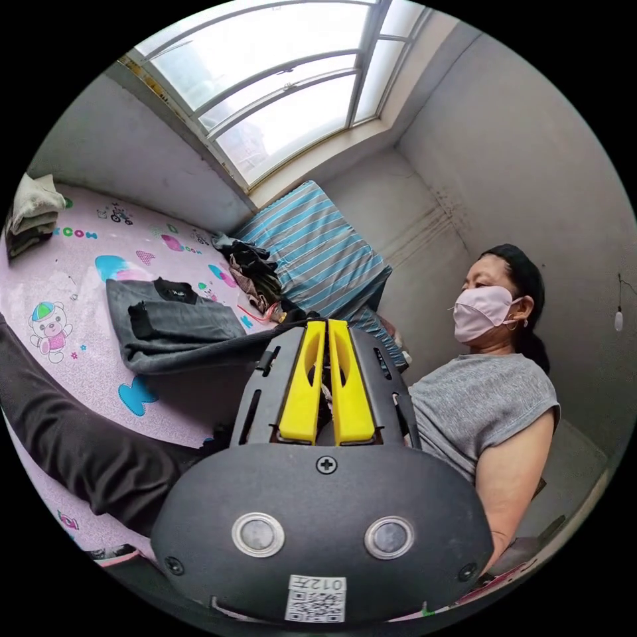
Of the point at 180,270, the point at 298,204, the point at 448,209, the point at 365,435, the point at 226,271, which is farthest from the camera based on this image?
the point at 448,209

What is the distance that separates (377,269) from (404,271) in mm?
853

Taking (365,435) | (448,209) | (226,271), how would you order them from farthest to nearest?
1. (448,209)
2. (226,271)
3. (365,435)

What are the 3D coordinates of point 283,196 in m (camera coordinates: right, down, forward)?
(-0.345, -1.177, 1.481)

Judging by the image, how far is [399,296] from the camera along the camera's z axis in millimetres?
2200

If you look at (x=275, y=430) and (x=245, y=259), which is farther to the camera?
(x=245, y=259)

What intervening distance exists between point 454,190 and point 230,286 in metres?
2.686

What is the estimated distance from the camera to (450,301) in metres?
2.266

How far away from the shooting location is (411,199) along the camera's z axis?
1.968 meters

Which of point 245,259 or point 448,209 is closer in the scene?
point 245,259

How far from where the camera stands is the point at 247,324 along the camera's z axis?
0.864m

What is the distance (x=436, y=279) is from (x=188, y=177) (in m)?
2.750

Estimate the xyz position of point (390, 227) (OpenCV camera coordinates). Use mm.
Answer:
(866, -1190, 2033)

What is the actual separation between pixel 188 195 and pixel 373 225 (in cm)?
193.7

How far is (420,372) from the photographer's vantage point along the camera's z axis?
7.905 feet

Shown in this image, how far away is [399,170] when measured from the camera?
6.157 feet

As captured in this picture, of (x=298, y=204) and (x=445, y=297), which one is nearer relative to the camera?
(x=298, y=204)

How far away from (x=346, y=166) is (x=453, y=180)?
132.5cm

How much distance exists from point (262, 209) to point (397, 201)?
65.83 inches

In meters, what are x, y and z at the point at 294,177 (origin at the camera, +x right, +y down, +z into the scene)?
(-0.239, -1.348, 1.406)

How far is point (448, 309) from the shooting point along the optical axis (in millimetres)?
2277

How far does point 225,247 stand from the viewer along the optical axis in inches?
46.27

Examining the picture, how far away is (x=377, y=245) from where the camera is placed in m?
2.067
